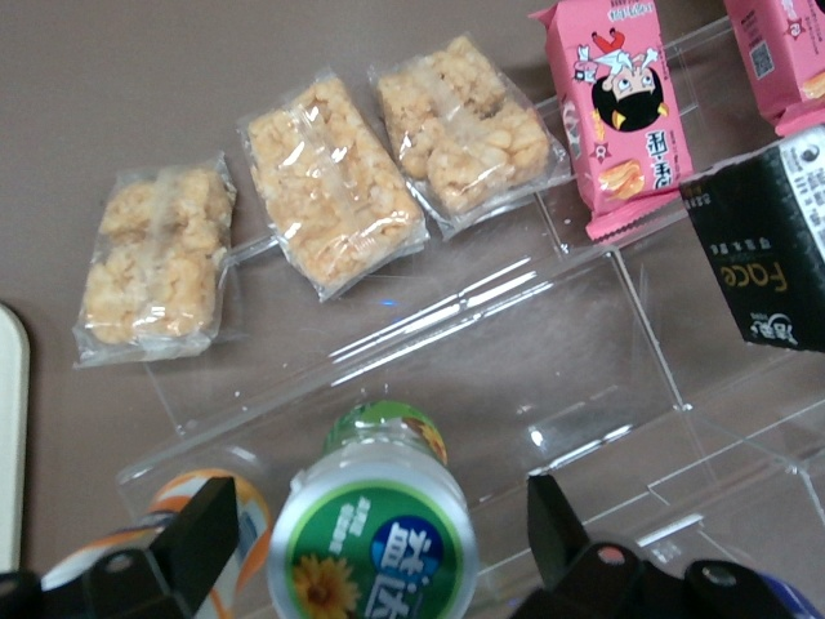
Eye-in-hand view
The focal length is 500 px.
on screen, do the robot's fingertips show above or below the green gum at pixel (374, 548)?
Above.
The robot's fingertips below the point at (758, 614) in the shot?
No.
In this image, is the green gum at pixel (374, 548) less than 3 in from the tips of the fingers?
Yes.
